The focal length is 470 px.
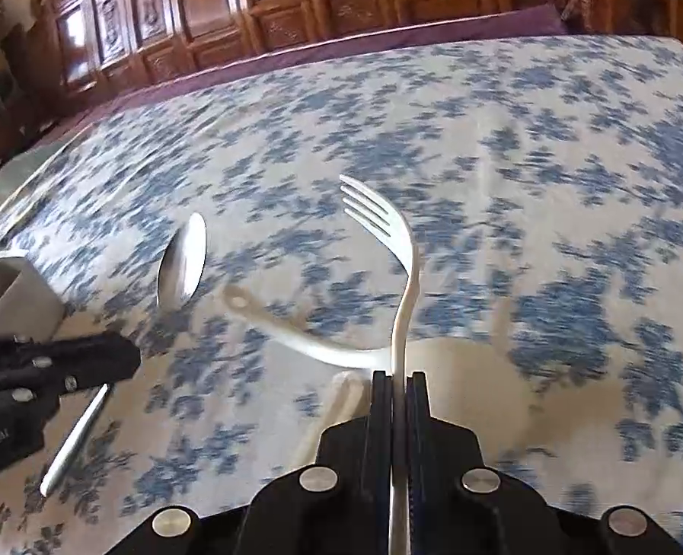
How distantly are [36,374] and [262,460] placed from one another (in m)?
0.102

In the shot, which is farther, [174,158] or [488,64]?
[174,158]

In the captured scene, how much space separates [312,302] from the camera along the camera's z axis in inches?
10.07

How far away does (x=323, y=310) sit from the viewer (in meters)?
0.249

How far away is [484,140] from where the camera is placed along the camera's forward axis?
33.1cm

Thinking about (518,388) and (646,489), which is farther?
(518,388)

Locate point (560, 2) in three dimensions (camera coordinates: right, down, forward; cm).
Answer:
(51.5, -67.6, 90.8)

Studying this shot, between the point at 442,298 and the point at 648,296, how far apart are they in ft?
0.342

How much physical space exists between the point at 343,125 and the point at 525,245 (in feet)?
0.778

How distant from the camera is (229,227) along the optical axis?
339mm

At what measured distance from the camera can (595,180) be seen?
26.2 cm

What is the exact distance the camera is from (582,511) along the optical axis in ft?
0.444

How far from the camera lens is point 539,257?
230 millimetres

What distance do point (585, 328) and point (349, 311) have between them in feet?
0.387

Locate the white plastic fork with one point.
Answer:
[400, 336]

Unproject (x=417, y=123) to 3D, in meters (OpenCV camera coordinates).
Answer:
(0.063, -0.131, 0.380)

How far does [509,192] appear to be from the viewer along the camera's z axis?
0.911 ft

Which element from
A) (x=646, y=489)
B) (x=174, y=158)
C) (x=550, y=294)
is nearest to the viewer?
(x=646, y=489)
